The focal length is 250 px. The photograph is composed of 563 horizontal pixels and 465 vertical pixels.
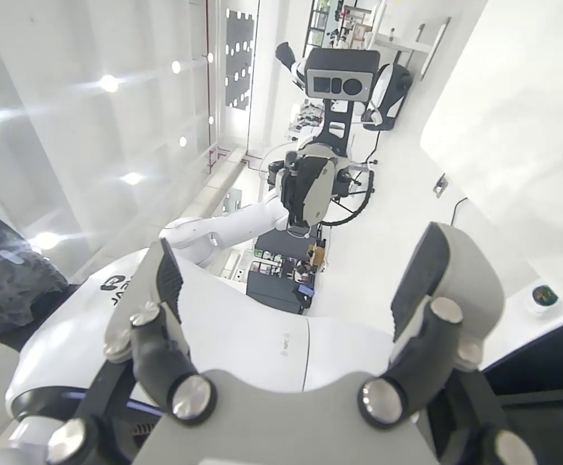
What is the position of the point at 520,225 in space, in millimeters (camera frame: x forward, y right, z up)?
(319, 317, 10)

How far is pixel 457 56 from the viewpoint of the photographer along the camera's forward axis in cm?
178.2

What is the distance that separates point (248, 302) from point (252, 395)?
441 millimetres

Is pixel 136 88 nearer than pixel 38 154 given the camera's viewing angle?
No

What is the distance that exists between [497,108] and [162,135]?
6.46 metres

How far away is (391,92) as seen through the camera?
2548mm

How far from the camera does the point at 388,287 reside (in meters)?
2.10

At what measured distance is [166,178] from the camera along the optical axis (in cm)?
608.4

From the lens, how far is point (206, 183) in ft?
23.65

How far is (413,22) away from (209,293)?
3926mm

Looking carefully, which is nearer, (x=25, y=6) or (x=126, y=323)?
(x=126, y=323)

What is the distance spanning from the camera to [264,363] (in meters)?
0.41

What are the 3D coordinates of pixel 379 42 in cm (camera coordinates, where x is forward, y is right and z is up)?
(227.9, 94.3, 182.5)

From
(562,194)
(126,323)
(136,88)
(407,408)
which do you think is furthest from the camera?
(136,88)

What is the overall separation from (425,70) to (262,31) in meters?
5.74

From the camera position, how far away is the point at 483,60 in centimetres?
45.9

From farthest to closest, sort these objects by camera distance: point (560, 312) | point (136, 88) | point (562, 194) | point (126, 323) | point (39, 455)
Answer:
point (136, 88) > point (560, 312) > point (39, 455) > point (562, 194) > point (126, 323)

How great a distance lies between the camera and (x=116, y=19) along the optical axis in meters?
4.24

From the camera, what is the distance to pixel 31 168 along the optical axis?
3.76m

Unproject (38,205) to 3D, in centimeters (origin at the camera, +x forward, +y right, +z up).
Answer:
(392.5, -370.3, 42.3)

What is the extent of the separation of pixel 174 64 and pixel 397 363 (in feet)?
23.45

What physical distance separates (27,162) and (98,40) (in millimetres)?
2273

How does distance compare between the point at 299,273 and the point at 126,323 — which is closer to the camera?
the point at 126,323
